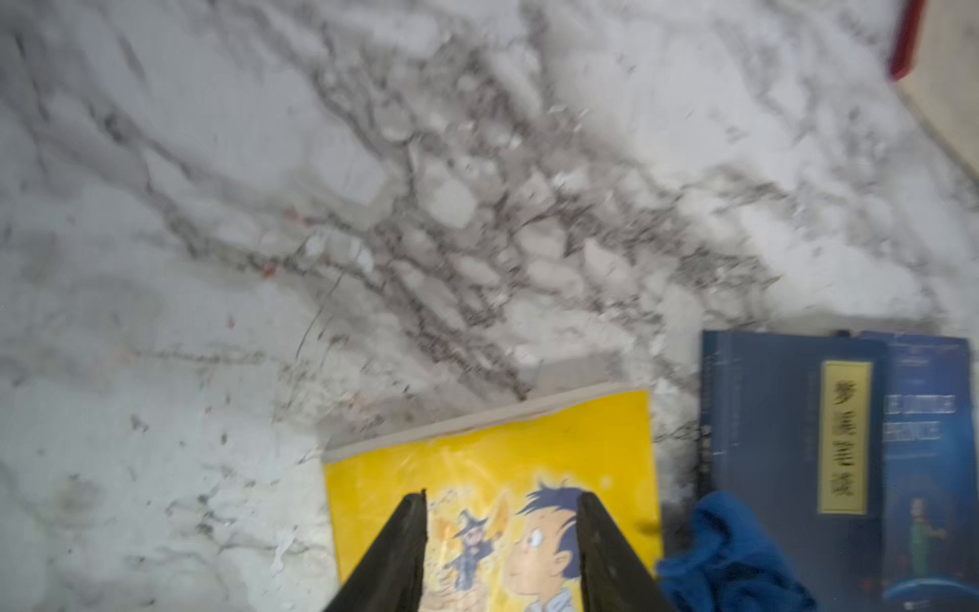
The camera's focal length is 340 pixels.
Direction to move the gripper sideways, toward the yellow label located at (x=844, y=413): right.
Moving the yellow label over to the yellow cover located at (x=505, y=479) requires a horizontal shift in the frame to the left.
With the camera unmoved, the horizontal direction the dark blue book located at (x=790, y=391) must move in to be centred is left.
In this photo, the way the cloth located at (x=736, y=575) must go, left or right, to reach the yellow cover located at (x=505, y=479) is left.
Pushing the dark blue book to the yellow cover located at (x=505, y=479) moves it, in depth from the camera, closer
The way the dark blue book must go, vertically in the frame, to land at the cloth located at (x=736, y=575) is down.
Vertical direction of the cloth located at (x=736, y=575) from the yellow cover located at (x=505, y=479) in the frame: down
